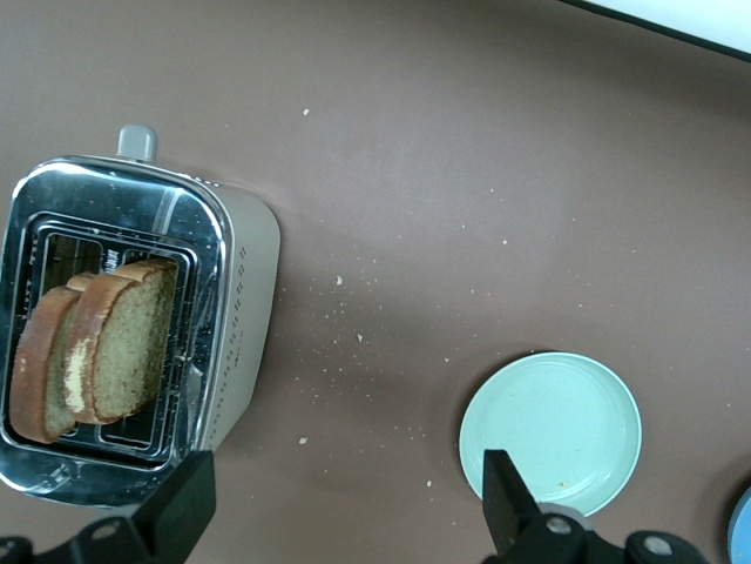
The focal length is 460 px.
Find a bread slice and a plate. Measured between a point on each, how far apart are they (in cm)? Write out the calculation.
Bread slice: pixel (119, 331), depth: about 28.2 cm
Plate: pixel (559, 410), depth: about 50.5 cm
Difference across the image: about 37.9 cm
Depth difference = 50.5 - 28.2 = 22.3 cm
Total distance = sqrt(difference across the image^2 + depth difference^2) = sqrt(37.9^2 + 22.3^2) = 44.0 cm
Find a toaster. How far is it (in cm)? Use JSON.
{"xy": [95, 214], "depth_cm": 29.7}
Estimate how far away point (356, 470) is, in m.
0.516
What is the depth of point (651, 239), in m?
0.487
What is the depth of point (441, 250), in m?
0.487
